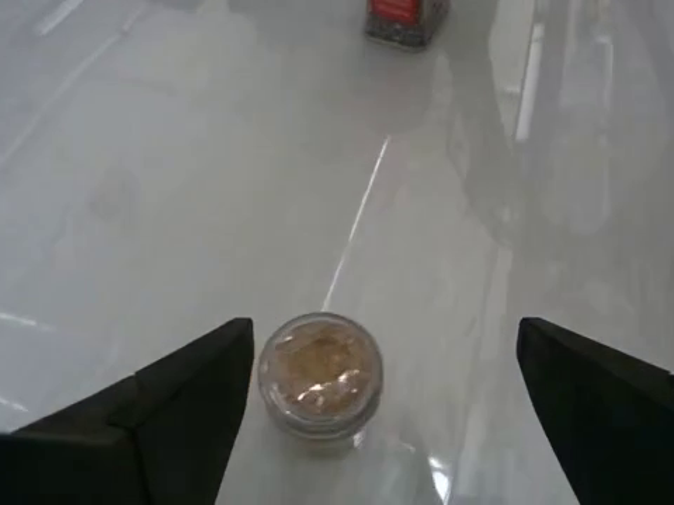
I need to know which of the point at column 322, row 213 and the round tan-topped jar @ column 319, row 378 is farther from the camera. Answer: point at column 322, row 213
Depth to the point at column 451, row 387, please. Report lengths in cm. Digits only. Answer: 18.9
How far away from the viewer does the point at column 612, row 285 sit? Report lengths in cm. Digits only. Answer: 21.2
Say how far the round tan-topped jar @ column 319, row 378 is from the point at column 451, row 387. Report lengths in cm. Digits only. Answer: 7.3
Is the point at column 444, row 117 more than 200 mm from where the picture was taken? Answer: Yes
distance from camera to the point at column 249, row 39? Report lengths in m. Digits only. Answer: 0.310
